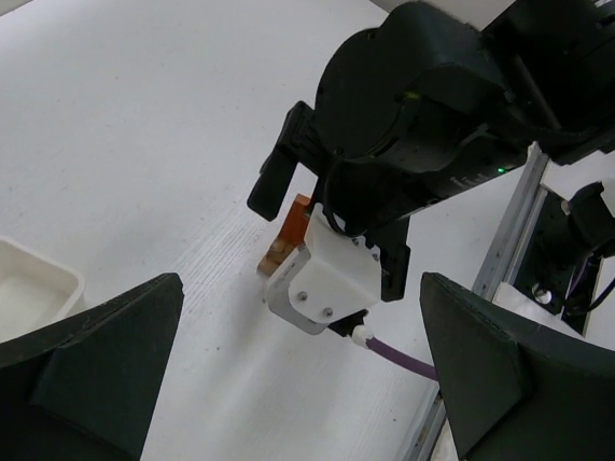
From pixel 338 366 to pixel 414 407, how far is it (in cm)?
9.5

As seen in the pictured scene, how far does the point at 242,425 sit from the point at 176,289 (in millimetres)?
313

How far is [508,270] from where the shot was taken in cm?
56.4

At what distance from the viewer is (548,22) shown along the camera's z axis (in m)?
0.187

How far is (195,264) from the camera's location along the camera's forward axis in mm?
466

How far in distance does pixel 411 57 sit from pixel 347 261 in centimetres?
12.7

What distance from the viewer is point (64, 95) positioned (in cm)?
51.7

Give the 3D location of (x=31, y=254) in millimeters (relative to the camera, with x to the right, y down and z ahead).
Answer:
(-243, 21, 371)

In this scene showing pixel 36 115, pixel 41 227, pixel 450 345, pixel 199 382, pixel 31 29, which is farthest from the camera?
pixel 31 29

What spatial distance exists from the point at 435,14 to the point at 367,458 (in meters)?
0.405

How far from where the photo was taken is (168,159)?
20.25 inches

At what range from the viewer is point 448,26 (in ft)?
0.579

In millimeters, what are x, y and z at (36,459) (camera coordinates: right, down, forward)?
(-48, 40, 74)

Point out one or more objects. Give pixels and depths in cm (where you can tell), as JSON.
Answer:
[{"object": "white tray", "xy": [10, 290], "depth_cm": 40.7}, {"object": "tan block", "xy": [276, 257]}, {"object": "wedge", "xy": [293, 225], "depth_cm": 41.7}, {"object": "purple cable", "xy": [397, 354]}]

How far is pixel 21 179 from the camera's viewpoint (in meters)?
0.459

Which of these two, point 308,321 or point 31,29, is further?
point 31,29

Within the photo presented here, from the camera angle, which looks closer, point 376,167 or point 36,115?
point 376,167

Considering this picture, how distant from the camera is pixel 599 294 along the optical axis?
589mm
